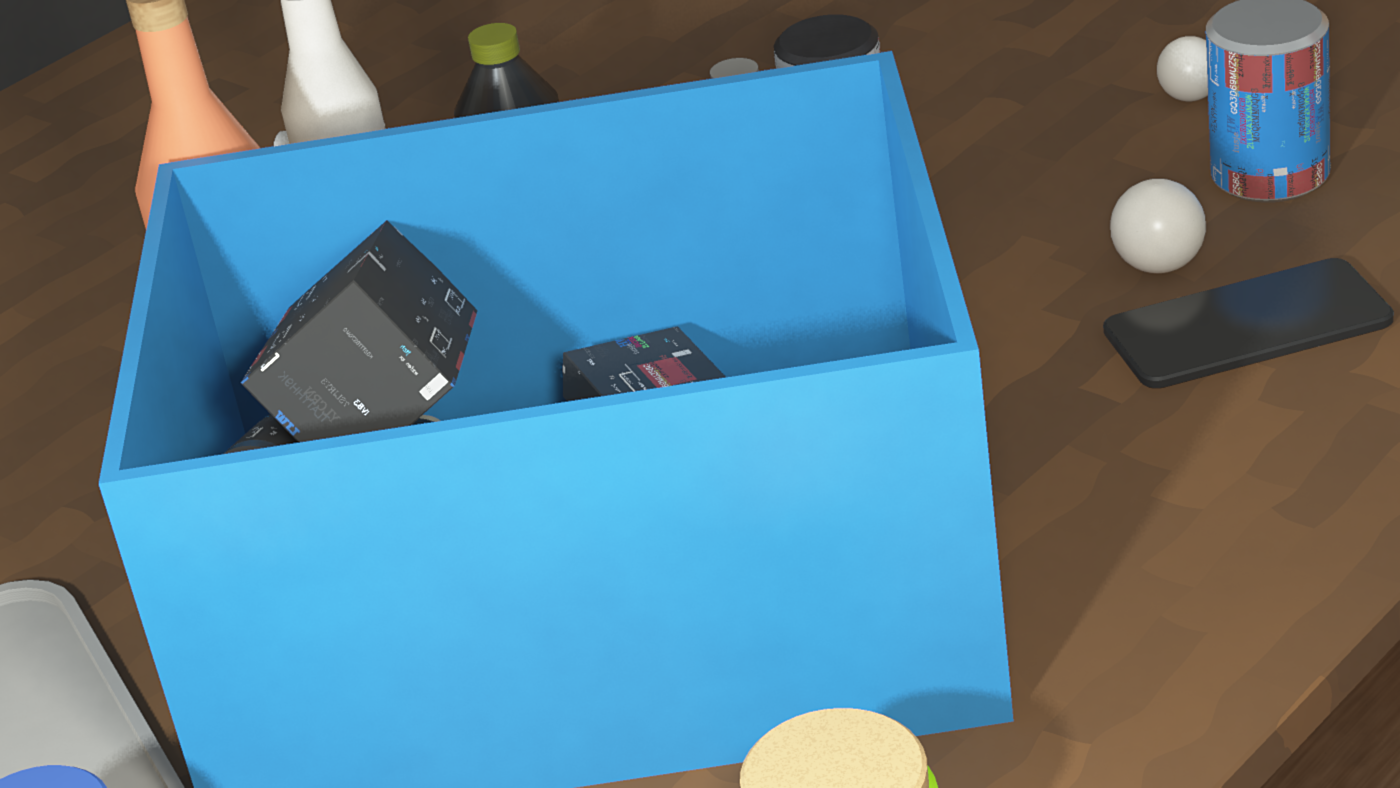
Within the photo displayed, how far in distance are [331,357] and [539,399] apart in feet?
0.822

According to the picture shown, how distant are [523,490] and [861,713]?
0.604 ft

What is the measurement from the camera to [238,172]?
1.500m

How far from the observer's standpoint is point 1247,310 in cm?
162.7

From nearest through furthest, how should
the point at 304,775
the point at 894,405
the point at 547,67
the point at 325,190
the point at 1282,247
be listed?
the point at 894,405 → the point at 304,775 → the point at 325,190 → the point at 1282,247 → the point at 547,67

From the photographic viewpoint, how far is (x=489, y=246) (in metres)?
1.536

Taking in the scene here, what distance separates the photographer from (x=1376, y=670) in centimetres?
245.6

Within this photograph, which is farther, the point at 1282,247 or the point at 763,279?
the point at 1282,247

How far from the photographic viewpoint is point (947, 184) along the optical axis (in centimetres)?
181.0

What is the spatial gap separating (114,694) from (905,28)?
2.691ft

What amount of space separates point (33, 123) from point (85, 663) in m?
0.678

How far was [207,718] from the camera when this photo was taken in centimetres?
133.2

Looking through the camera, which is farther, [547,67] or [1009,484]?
[547,67]

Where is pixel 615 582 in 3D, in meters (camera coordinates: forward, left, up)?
(1.305, 0.040, -0.088)

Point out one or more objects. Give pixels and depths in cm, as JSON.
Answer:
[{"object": "ball", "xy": [1184, 69], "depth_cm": 183.0}]

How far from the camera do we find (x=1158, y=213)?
1.651 meters

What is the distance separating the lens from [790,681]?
1.345 metres

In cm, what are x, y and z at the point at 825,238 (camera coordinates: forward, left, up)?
(154.9, -7.0, 8.7)
